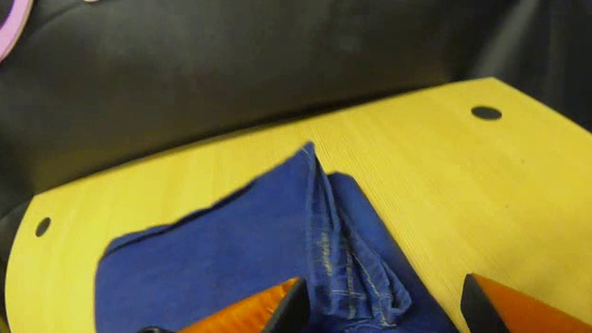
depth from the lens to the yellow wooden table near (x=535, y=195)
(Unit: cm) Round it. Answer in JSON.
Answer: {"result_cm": 25}
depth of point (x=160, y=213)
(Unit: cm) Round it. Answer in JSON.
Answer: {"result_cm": 37}
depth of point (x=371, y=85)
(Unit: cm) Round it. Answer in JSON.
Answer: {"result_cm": 45}
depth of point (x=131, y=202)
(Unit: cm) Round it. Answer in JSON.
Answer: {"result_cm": 40}
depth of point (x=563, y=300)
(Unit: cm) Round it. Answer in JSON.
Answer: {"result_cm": 15}
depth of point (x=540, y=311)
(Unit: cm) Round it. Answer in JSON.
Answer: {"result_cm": 8}
